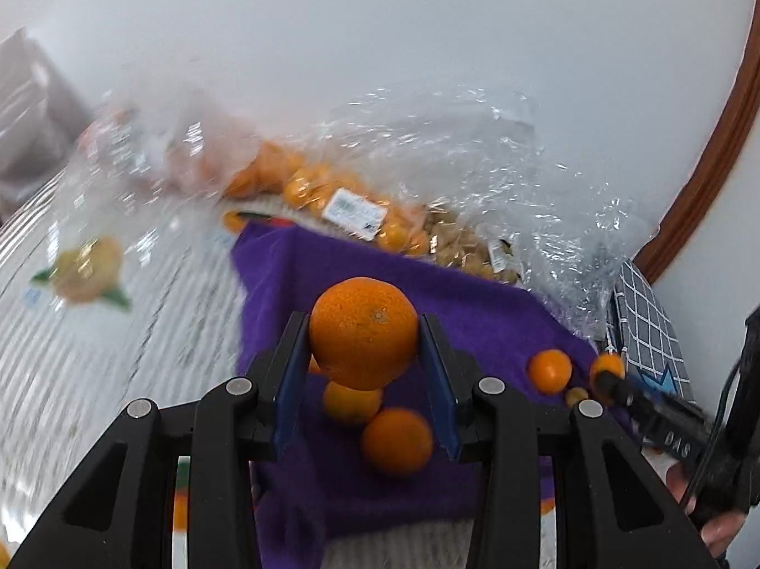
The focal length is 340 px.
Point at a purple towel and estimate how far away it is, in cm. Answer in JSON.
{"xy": [306, 261], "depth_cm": 26.3}
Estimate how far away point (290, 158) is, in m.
0.365
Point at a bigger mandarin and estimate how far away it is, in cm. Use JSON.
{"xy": [364, 324], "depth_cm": 10.5}
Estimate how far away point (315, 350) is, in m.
0.108
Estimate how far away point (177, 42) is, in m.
0.322
